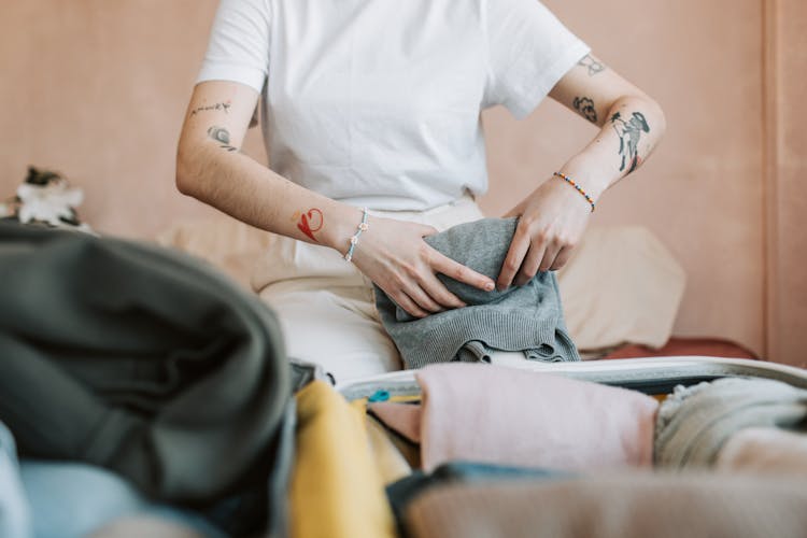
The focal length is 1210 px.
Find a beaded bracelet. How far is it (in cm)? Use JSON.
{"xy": [356, 236], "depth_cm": 141.7}
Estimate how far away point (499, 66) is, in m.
1.64
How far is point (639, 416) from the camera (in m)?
1.02
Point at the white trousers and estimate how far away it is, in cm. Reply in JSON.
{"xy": [338, 299], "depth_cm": 151.4}
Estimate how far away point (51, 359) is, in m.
0.92
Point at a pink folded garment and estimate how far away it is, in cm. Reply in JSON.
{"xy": [523, 419], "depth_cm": 101.3}
